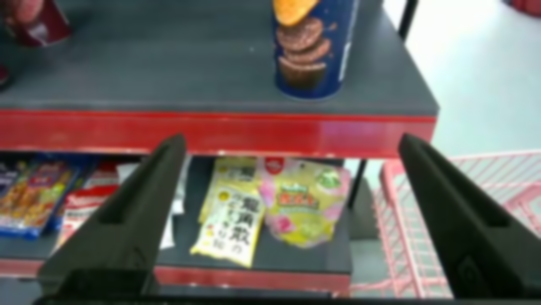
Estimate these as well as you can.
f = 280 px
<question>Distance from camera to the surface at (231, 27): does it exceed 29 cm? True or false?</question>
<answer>True.</answer>
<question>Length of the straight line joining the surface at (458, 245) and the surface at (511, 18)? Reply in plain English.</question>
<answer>Roughly 299.5 cm.</answer>
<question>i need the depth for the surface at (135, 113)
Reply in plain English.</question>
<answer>I'd estimate 25.7 cm.</answer>
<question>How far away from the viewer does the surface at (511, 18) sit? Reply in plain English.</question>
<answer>The depth is 217.6 cm.</answer>
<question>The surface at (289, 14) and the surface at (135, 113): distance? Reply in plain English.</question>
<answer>I'd say 16.3 cm.</answer>
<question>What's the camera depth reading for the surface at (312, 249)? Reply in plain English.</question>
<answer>It's about 61.7 cm away.</answer>
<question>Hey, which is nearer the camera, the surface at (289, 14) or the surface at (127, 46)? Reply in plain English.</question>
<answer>The surface at (289, 14) is nearer the lens.</answer>
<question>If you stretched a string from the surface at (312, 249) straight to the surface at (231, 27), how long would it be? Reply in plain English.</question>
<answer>It comes to 48.0 cm.</answer>
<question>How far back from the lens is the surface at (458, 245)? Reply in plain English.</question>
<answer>Approximately 8.4 cm.</answer>
